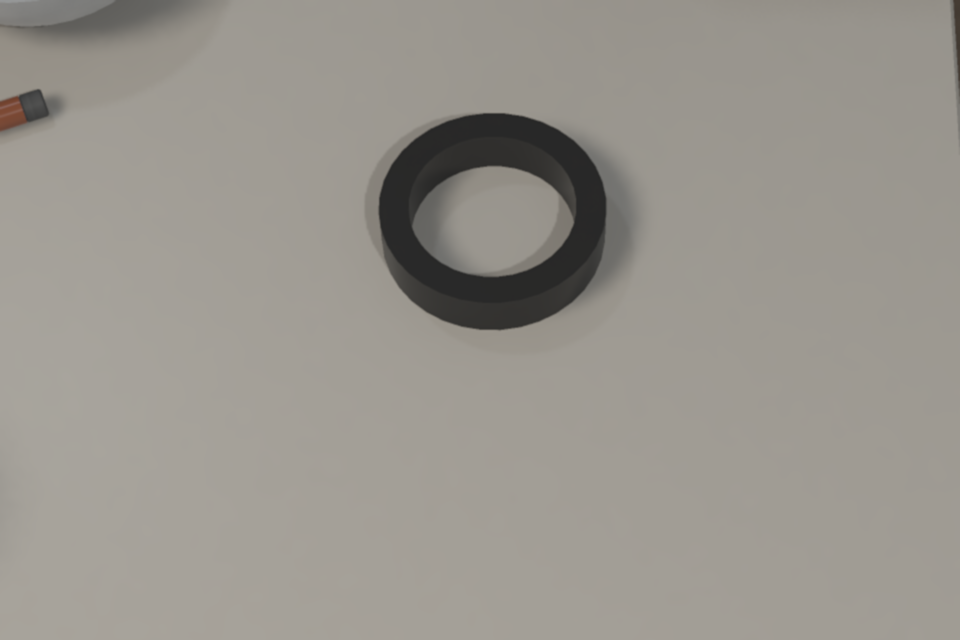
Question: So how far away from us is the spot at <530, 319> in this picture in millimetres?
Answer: The depth of the spot at <530, 319> is 879 mm.

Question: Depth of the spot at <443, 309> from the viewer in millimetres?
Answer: In camera coordinates, the spot at <443, 309> has a depth of 876 mm.

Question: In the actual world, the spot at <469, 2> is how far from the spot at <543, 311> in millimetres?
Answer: In the real scene, the spot at <469, 2> and the spot at <543, 311> are separated by 187 mm, point to point.

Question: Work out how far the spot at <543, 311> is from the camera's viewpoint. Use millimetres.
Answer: The range from the camera to the spot at <543, 311> is 878 mm.

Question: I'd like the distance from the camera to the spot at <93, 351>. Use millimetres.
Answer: From the viewpoint of this photo, the spot at <93, 351> is 881 mm away.

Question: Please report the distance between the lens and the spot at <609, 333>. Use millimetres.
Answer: From the look of it, the spot at <609, 333> is 880 mm from the camera.

